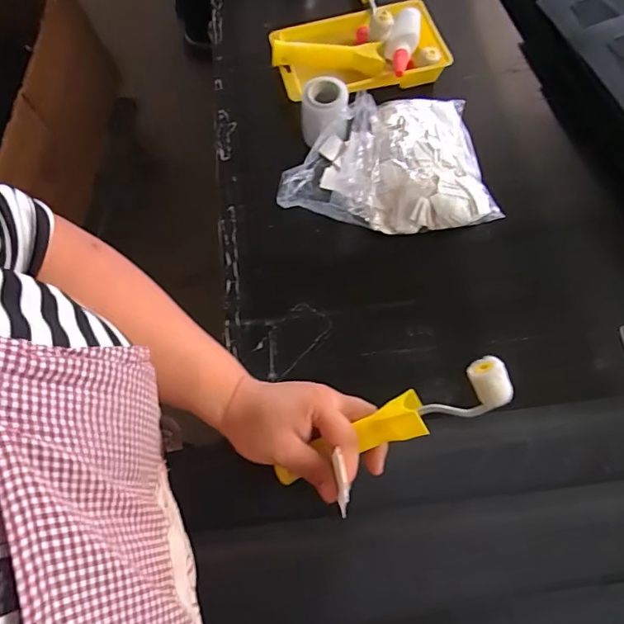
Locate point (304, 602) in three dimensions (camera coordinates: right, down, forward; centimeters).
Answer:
(-0.6, 23.6, 38.4)

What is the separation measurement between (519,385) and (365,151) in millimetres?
280

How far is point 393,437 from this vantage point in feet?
1.242

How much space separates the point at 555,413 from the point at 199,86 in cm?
186.7

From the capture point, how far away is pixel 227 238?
1.716 ft

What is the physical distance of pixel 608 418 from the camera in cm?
43.0

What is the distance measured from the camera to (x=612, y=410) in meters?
0.431

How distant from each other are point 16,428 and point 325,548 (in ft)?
0.949

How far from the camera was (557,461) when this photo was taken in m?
0.420

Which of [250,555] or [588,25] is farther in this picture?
[588,25]

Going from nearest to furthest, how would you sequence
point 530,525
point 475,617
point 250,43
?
point 475,617
point 530,525
point 250,43

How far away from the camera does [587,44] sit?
560 mm

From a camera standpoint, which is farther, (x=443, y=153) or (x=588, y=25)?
(x=588, y=25)

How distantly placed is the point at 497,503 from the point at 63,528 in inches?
13.61

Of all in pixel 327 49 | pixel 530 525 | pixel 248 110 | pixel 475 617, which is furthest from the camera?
pixel 248 110

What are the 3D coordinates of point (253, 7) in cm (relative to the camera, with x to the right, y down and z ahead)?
(-17.4, -91.2, 141.4)

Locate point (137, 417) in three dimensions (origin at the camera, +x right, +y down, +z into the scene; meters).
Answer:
(-0.097, 0.059, 0.264)

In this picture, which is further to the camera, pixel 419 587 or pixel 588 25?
pixel 588 25

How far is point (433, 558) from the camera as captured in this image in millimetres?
386

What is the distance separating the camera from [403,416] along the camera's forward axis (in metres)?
0.369

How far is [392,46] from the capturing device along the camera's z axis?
58.2cm

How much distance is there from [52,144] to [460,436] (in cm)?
114.1

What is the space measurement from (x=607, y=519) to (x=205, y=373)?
1.177 feet
